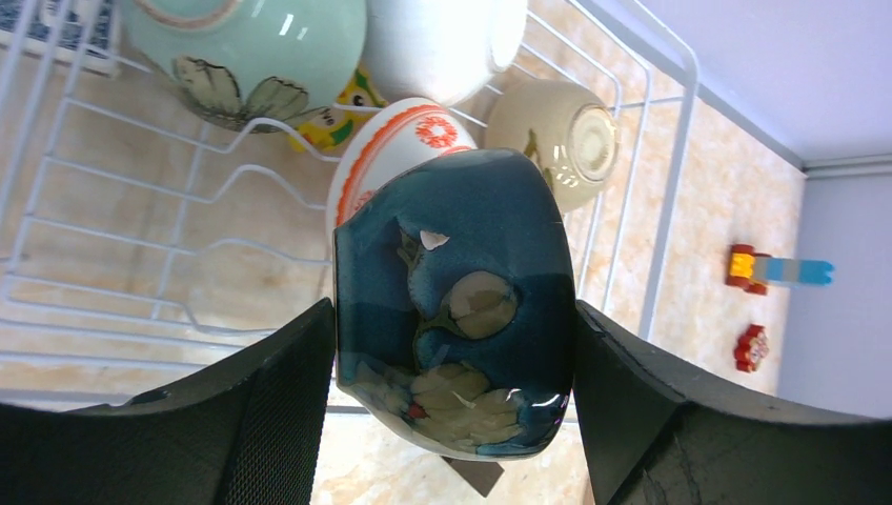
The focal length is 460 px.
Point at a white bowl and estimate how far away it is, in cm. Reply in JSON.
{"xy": [413, 132], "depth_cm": 23.8}
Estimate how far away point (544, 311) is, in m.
0.126
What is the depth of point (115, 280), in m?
0.257
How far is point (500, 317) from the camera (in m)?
0.125
